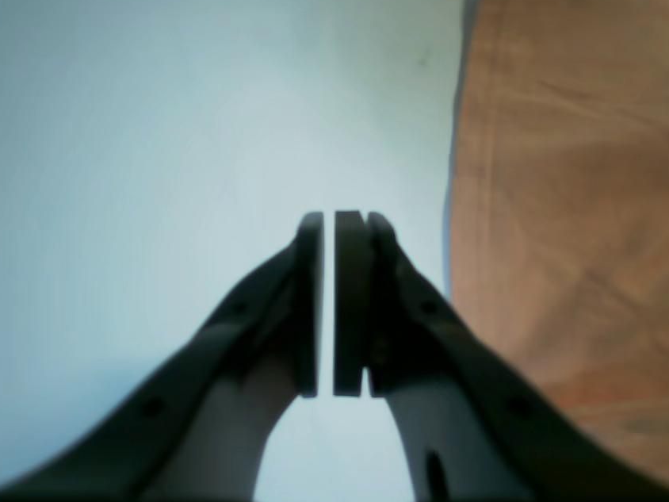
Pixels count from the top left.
Point [169, 210] has a depth from the camera of 237 millimetres.
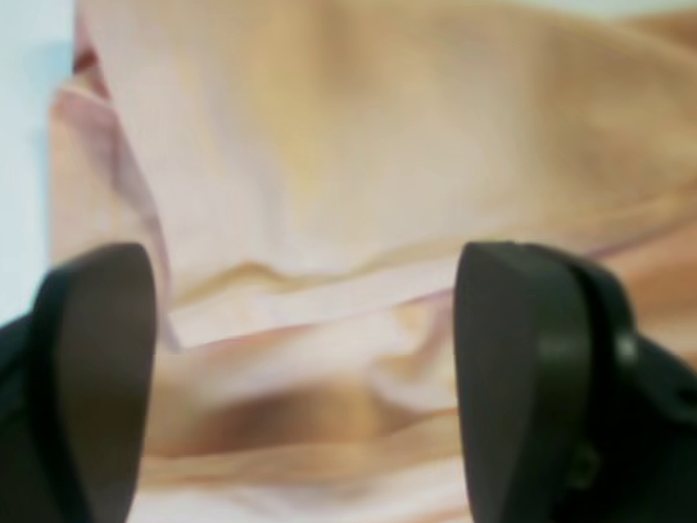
Point [639, 372] has a depth from the camera of 82 millimetres.
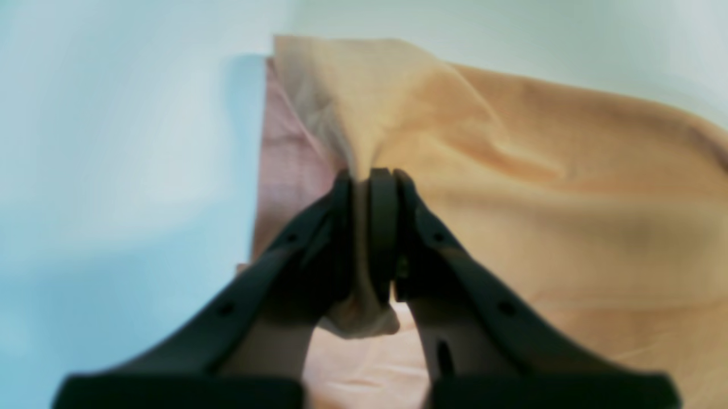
Point [359, 374] has a depth from the camera of 148 millimetres.
